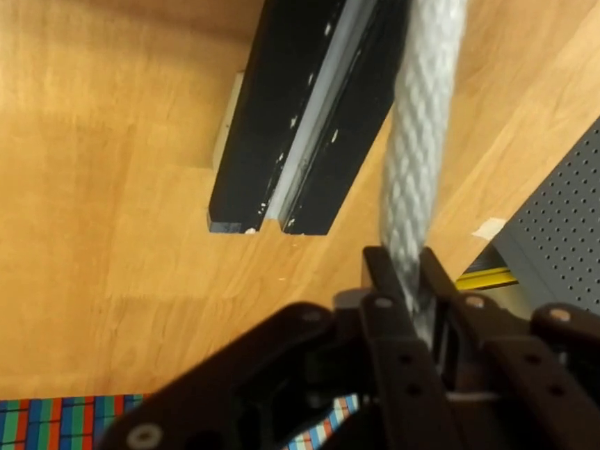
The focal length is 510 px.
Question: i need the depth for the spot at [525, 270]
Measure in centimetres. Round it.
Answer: 105

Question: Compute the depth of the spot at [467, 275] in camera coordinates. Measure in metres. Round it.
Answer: 1.10

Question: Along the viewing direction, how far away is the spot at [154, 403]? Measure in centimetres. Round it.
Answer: 9

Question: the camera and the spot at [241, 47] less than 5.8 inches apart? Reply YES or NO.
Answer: NO.

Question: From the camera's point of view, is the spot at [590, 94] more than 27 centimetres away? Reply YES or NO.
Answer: YES.

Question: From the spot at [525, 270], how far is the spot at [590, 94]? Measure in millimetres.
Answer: 781

